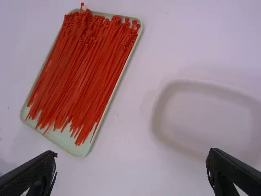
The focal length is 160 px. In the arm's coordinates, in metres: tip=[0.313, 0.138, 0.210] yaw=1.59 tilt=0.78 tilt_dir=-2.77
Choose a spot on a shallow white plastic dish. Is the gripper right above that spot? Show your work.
Shallow white plastic dish: at (204, 118)
Spot straight below the gripper: (173, 147)
Gap right in the image: about 0.063 m
Gap up in the image: about 0.054 m
Image right, in the arm's axes = (cos(yaw), sin(yaw)) = (cos(1.59), sin(1.59)) = (-0.019, 1.000)
Image up, in the arm's axes = (-sin(yaw), cos(yaw)) = (-1.000, -0.019)
Move = gap right * image right + gap up * image up = 0.063 * (-0.019, 1.000) + 0.054 * (-1.000, -0.019) = (-0.055, 0.062) m
Target = tip + move = (0.313, 0.138) + (-0.055, 0.062) = (0.258, 0.200) m
Length of the move = sqrt((-0.055)^2 + 0.062^2) = 0.083 m
Lined up (within 0.02 m)? 0.083 >= 0.02, so no
